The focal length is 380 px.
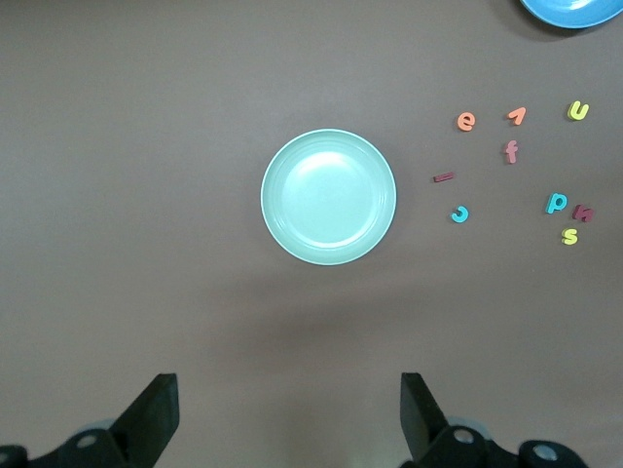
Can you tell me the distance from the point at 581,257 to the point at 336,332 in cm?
40.6

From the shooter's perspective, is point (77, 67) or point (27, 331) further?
point (27, 331)

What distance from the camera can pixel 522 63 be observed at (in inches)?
21.48

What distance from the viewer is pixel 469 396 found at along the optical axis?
627mm

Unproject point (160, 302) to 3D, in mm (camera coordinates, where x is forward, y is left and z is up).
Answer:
(603, 248, -103)

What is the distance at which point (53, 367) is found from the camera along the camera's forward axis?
2.034ft

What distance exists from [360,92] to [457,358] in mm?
448

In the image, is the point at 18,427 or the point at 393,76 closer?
the point at 393,76

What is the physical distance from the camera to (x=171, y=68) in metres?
0.55

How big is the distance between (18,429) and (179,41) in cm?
68.9

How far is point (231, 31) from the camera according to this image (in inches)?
21.23

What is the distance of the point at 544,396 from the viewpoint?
62.7 centimetres

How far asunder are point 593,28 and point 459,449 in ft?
2.20

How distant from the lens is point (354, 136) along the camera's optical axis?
1.744ft

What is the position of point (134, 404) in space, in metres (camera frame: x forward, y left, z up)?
(0.123, 0.059, -0.054)

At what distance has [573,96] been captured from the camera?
55.3 centimetres
